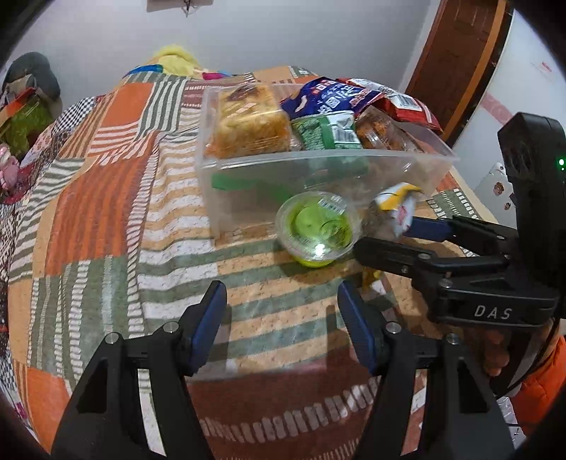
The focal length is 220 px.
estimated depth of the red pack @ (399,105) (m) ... 0.160
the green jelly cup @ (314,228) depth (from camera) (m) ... 0.143
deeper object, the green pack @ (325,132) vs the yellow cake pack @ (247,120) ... green pack
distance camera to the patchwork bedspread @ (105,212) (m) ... 0.182
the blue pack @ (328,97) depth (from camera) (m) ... 0.179
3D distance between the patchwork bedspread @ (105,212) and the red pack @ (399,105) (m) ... 0.324
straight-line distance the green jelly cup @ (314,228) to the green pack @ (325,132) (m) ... 0.078
